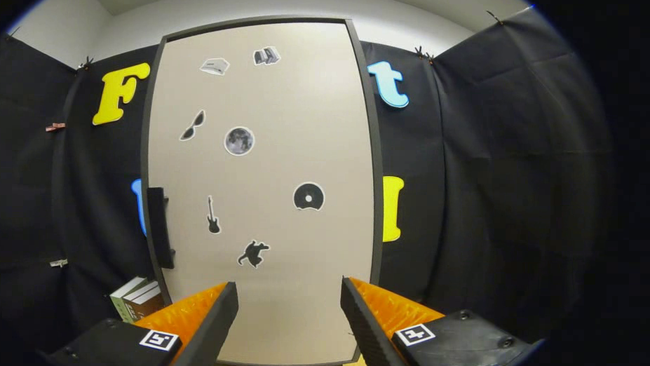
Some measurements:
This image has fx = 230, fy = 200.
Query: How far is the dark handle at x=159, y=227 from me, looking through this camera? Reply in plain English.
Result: Roughly 28.4 cm from the viewpoint.
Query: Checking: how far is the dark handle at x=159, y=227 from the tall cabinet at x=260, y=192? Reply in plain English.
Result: About 17.8 cm apart.
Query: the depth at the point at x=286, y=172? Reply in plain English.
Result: That's 32.9 cm.
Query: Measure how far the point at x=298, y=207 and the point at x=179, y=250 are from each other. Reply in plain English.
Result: That's roughly 21.2 cm.
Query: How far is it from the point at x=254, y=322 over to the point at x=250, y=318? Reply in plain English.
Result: 1.1 cm
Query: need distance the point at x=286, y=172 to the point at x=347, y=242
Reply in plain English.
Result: Roughly 15.2 cm in a straight line.
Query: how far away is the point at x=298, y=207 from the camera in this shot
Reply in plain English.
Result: About 33.1 cm from the camera.
